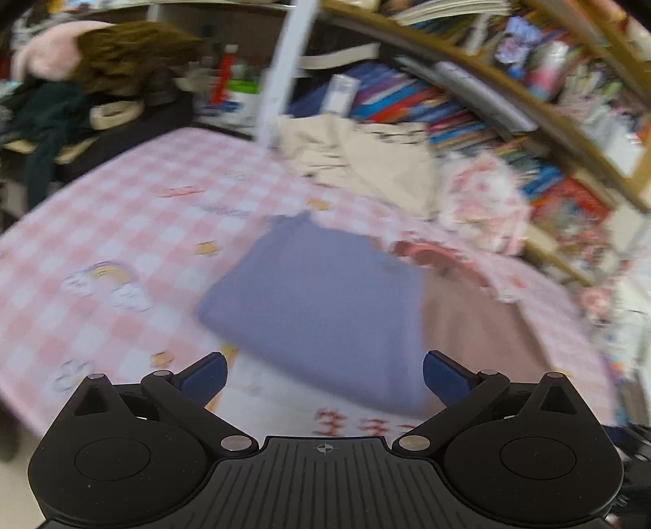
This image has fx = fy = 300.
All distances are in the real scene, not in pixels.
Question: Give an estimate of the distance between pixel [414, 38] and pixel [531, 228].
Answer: 49.3 cm.

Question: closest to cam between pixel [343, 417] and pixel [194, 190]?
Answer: Pixel [343, 417].

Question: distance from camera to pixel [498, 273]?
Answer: 50.4 cm.

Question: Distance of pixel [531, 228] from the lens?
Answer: 59.5 cm.

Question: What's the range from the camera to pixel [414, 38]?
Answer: 41.4 cm.

